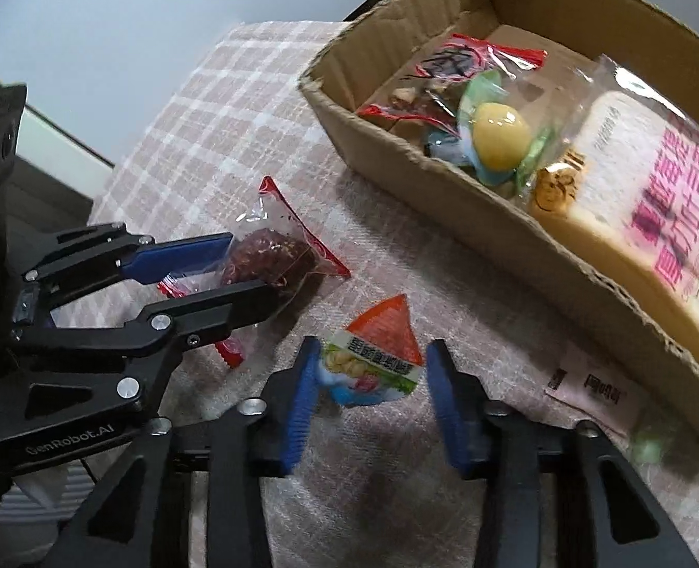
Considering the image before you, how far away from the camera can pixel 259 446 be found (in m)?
0.069

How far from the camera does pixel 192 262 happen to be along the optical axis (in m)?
0.136

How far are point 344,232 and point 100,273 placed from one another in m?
0.120

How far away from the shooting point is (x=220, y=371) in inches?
5.95

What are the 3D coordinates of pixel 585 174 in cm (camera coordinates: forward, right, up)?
(7.9, 7.7, 3.5)

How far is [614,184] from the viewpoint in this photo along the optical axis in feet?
0.247

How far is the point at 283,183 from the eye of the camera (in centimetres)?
16.8

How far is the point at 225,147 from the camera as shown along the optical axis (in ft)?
0.635

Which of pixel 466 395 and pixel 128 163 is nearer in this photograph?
pixel 466 395

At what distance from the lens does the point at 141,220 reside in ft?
0.684

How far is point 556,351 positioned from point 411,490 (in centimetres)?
8.2

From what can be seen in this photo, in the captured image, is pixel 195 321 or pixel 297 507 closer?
pixel 195 321

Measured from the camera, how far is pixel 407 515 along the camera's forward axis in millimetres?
109

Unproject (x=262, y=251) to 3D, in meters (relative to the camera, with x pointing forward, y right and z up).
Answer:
(0.126, -0.035, 0.013)

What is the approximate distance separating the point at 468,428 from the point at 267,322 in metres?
0.107

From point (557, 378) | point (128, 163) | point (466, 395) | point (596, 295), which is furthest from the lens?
point (128, 163)

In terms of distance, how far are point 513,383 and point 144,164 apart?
312 mm

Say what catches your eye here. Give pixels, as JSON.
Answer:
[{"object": "clear-wrapped white bread loaf", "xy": [679, 227]}]
